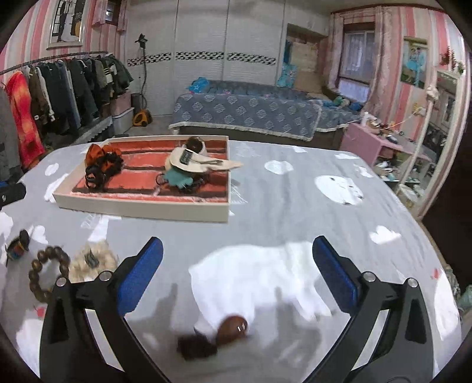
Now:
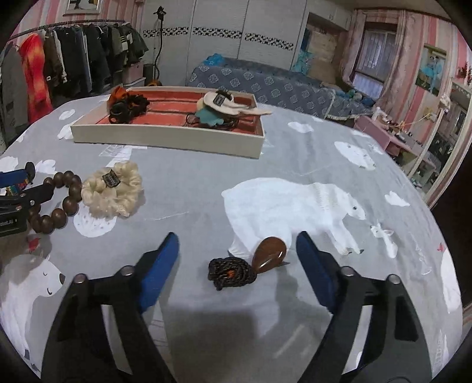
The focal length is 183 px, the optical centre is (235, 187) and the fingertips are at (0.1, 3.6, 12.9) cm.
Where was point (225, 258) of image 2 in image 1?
[191, 335]
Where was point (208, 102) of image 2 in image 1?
[175, 161]
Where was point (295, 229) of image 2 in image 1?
[260, 302]
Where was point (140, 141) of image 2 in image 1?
[115, 211]
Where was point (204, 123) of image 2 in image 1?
[173, 185]
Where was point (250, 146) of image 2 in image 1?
[217, 213]
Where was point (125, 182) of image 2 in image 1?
[102, 263]
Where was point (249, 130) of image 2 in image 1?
[222, 183]
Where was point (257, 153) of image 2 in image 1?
[225, 218]
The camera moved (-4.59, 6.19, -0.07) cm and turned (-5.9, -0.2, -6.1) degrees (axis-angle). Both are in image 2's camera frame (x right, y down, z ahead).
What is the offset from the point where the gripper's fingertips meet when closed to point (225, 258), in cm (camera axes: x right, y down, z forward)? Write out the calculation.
In image 1: (191, 335)
Lens distortion: too large to triangulate
Estimated depth ≈ 13.2 cm
Right of the camera ≈ -0.7 cm
Down from the camera ≈ 5.4 cm
Offset = (right, down, depth) - fingertips = (-0.7, 5.4, 13.2) - (0.1, 3.6, 12.9) = (-0.8, 1.8, 0.3) cm
Between the fingers? maybe
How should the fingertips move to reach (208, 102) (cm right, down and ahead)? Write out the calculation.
In image 1: (175, 161)
Lens distortion: too large to triangulate
Estimated depth ≈ 28.1 cm
Right of the camera ≈ -4.5 cm
Down from the camera ≈ -14.3 cm
Offset = (right, down, depth) - fingertips = (-4.5, -14.3, 28.1) - (0.1, 3.6, 12.9) = (-4.6, -17.9, 15.2) cm
Between the fingers? no
